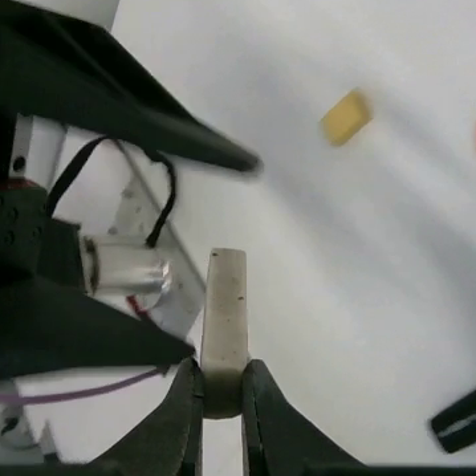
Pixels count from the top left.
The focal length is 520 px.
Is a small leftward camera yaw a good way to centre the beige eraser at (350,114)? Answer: No
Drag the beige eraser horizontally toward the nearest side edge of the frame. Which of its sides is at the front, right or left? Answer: Right
